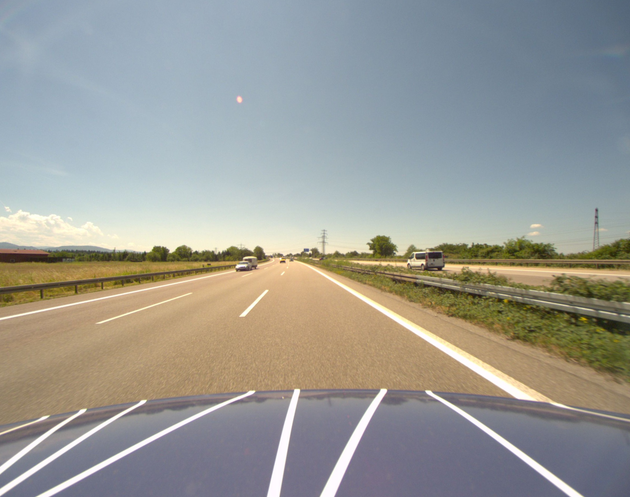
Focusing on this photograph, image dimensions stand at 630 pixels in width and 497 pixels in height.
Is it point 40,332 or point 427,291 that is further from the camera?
point 427,291

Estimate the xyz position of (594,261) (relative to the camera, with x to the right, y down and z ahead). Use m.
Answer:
(21.56, 1.09, 21.45)

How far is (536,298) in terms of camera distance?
5487 millimetres

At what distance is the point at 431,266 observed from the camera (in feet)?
80.8

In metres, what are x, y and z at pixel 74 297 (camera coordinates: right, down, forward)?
(-12.73, 2.60, 12.55)

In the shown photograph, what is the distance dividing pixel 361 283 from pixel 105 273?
21.7 m

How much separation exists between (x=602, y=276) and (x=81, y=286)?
1247 inches

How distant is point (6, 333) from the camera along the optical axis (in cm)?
604

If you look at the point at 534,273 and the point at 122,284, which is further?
the point at 534,273

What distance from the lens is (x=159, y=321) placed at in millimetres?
6887

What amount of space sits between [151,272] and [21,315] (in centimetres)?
1714

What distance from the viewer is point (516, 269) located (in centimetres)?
2512

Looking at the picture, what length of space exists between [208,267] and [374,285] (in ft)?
92.2

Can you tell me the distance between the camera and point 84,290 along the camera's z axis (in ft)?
48.5

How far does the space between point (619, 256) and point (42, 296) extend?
41.1 m

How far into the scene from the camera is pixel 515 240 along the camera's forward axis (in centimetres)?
3362

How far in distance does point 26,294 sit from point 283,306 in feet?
50.3

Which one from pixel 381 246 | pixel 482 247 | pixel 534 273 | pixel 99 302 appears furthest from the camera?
pixel 381 246

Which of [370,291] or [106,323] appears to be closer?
[106,323]

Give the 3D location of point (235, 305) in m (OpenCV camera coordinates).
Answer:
(-2.96, 2.12, 9.18)

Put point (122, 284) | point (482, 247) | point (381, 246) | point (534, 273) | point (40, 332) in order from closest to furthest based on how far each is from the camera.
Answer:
1. point (40, 332)
2. point (122, 284)
3. point (534, 273)
4. point (482, 247)
5. point (381, 246)

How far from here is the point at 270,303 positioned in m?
9.28

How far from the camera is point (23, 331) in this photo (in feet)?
20.3
